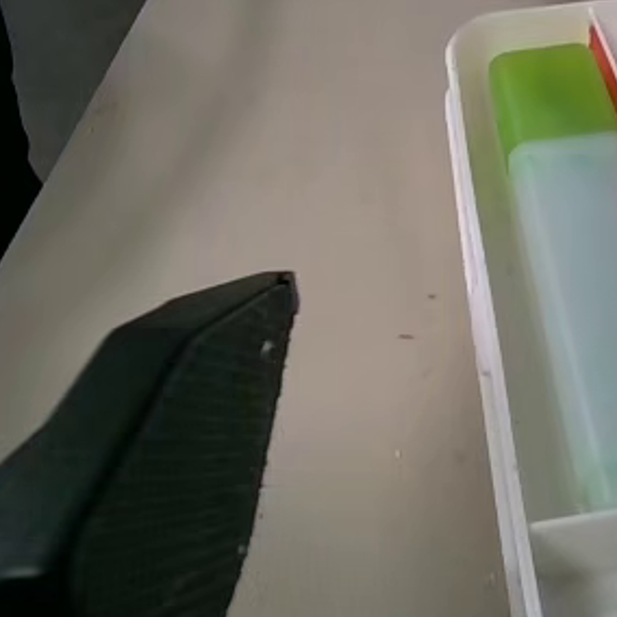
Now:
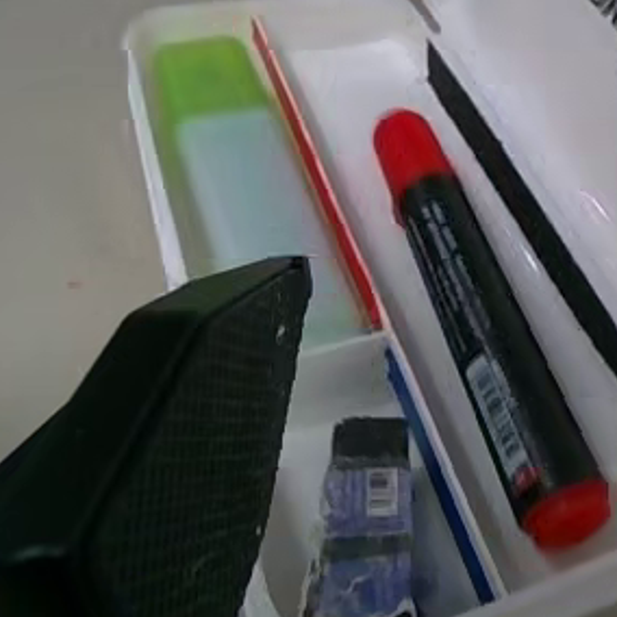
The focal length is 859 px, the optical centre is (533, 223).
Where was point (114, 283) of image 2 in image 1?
[423, 348]
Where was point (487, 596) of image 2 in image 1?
out of view
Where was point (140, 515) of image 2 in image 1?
on the gripper
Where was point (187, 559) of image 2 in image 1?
on the gripper
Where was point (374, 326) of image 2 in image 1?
out of view
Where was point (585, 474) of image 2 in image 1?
out of view
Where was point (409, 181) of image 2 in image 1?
out of view
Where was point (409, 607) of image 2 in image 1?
out of view
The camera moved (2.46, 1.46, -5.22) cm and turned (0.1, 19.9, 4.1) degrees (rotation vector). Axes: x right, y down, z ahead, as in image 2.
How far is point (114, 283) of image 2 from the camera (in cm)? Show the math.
Same point in image 1: (423, 348)
Lens distortion: small
Corrected for the turn = (423, 348) rotated by (-0.1, -19.9, -4.1) degrees = (103, 384)
Parallax in y = 384 - 283 = 101 px
Pixels from centre = 384 - 223 = 161 px
Depth = (focal length * move down - pixels from centre * move ahead) / parallax = (859 * 1.46 - 161 * (-5.22)) / 101 = (1254.14 - (-840.42)) / 101 = 2094.56 / 101 = 20.7 cm
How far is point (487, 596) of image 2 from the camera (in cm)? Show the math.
Same point in image 1: out of view, so can't triangulate
Estimated depth ≈ 15.4 cm
